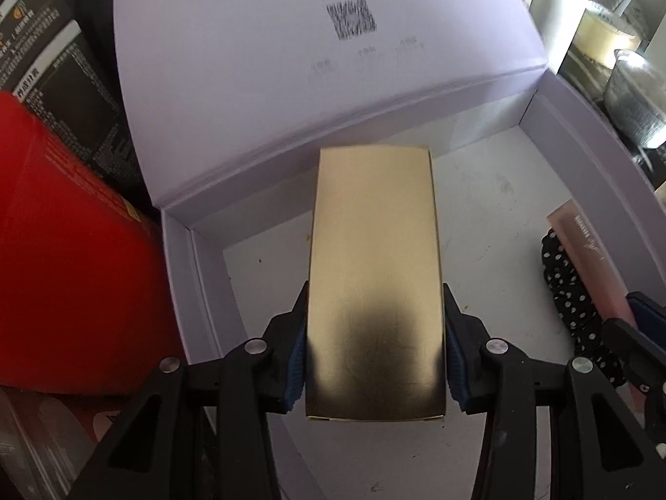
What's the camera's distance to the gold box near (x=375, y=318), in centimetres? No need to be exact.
The depth is 9 cm.
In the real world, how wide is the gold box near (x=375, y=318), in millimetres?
It's about 46 mm across.
